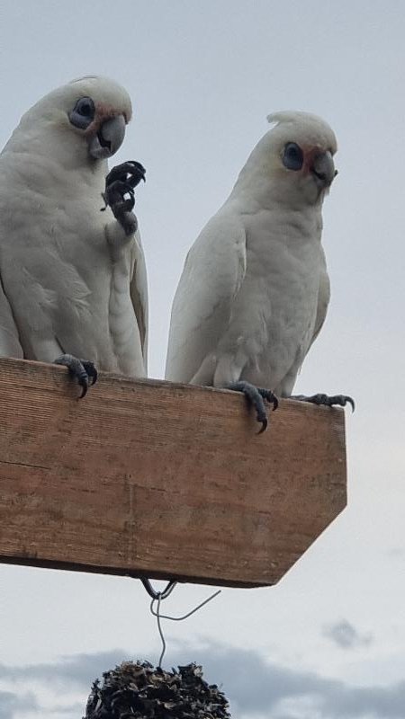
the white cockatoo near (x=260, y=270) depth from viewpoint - 134.1 centimetres
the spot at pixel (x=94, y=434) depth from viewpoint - 84.9 centimetres
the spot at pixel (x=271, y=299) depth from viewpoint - 133.2 centimetres
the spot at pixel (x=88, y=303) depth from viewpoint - 119.4 centimetres
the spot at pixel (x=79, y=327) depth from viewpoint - 118.8 centimetres
